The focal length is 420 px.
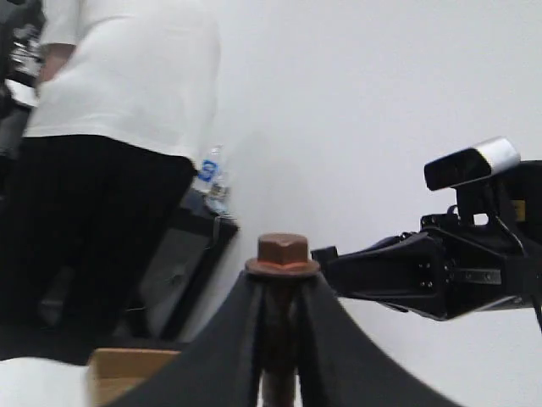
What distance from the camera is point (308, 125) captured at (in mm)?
1078

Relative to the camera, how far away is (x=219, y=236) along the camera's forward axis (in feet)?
4.386

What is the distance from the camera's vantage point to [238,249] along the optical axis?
1260 millimetres

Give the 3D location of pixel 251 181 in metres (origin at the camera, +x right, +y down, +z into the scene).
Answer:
(-0.059, -0.010, 1.240)

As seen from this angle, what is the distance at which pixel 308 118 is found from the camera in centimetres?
108.2

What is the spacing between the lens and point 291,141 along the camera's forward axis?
1128mm

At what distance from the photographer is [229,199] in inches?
53.47

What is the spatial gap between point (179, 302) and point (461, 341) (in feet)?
3.108

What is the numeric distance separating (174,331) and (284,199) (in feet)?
2.131

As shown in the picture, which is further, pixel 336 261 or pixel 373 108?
pixel 373 108

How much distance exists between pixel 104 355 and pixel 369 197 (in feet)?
1.872

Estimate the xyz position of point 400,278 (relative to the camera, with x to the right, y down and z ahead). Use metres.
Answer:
(0.084, 0.060, 0.272)

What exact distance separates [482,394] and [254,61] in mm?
1059

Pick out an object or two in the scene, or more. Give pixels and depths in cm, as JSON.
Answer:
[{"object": "copper-coloured hex-head bolt", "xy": [283, 251], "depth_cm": 10.6}]

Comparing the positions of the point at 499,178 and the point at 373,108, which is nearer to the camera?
the point at 499,178

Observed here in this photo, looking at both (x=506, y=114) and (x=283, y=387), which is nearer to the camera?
(x=283, y=387)

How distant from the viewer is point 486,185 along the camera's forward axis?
0.984 feet

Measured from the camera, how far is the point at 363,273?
0.889 feet
